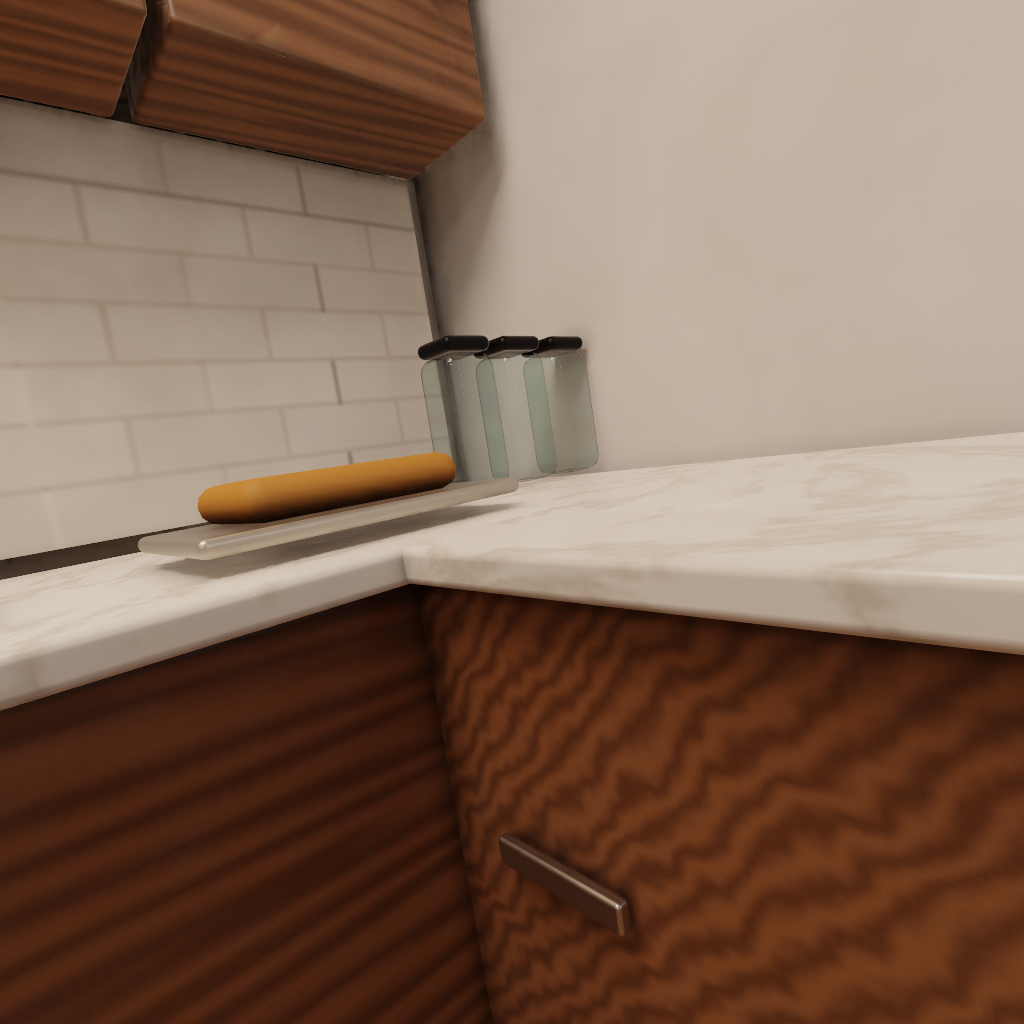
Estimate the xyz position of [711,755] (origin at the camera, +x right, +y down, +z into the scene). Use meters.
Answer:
(0.143, 0.175, 0.436)

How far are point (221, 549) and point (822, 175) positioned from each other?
105.0 cm

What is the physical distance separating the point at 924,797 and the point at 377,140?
5.078 feet

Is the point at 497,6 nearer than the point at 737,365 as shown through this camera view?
No

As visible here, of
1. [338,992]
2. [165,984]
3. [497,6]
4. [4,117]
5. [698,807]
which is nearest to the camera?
[698,807]

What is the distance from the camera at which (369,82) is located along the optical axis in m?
1.178

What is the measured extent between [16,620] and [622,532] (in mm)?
544

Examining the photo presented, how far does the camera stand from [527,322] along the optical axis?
1.513m

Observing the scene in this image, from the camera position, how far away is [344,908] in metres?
0.624

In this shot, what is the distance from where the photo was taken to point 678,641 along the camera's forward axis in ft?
1.439

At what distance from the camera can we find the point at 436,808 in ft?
2.300

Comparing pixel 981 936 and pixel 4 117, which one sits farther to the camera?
pixel 4 117

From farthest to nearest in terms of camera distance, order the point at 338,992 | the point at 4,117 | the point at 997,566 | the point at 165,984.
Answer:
the point at 4,117 → the point at 338,992 → the point at 165,984 → the point at 997,566

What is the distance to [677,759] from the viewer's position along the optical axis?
18.08 inches

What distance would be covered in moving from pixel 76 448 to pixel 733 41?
1.368m

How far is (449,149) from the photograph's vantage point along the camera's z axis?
1.605 meters

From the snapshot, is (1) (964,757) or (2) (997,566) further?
(1) (964,757)

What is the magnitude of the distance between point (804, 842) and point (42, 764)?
0.554m

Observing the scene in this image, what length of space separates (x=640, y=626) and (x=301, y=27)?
1.236 meters

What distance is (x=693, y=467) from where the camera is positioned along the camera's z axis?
108.0 centimetres

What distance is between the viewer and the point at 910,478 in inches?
21.94

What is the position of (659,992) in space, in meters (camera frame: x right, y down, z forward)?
(0.127, 0.412, 0.521)

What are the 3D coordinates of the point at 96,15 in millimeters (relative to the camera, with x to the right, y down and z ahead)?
(-626, -748, 914)
